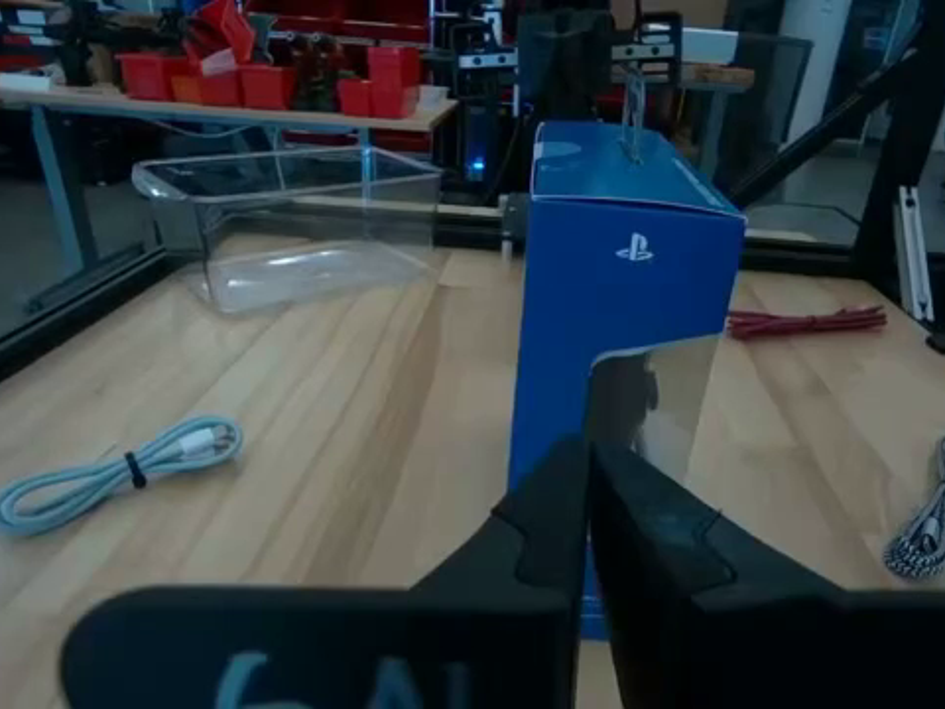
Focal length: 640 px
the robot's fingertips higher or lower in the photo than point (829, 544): higher
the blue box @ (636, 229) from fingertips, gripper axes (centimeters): right 1.9, up 2.7, forward 9.5
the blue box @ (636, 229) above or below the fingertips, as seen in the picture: above
